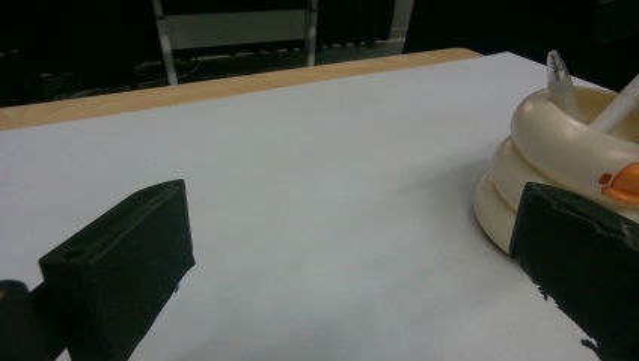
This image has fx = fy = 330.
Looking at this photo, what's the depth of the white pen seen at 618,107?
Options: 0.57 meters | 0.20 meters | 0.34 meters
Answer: 0.20 meters
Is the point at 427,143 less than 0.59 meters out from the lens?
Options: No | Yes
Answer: Yes
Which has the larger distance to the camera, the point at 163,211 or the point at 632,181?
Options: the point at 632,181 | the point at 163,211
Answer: the point at 632,181
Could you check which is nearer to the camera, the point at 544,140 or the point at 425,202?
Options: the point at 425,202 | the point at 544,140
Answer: the point at 544,140
